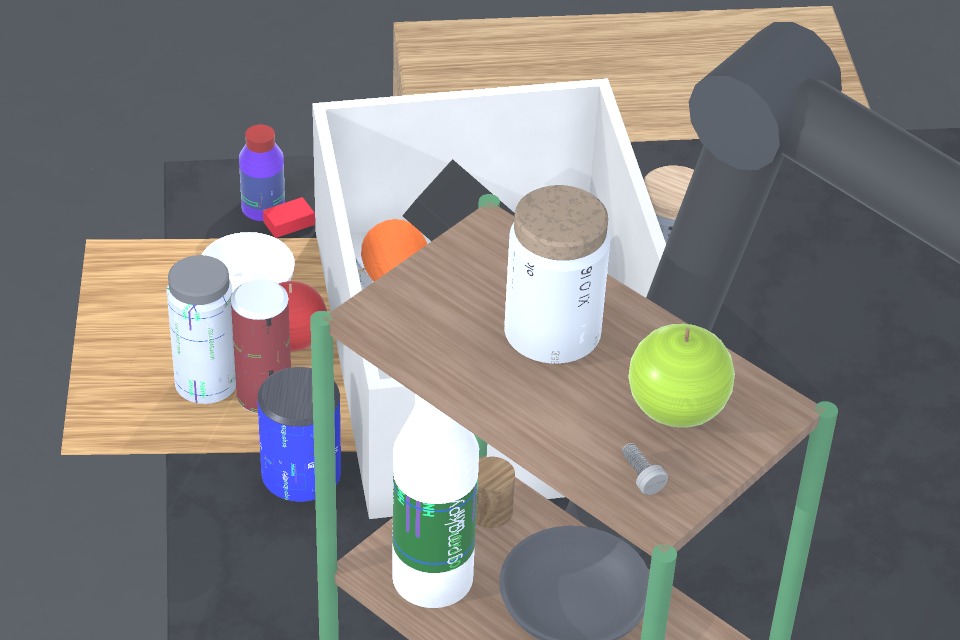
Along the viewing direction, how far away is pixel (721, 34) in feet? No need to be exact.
13 ft
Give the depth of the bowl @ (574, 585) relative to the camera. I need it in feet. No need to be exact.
5 ft
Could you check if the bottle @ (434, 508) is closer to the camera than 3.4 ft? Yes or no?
no
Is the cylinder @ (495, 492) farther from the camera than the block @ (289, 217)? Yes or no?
no
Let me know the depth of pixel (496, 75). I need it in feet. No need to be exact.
12 ft
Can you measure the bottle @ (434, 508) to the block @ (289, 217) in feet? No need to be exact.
3 ft
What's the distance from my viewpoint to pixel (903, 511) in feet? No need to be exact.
7 ft
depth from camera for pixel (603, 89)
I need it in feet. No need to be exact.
7 ft
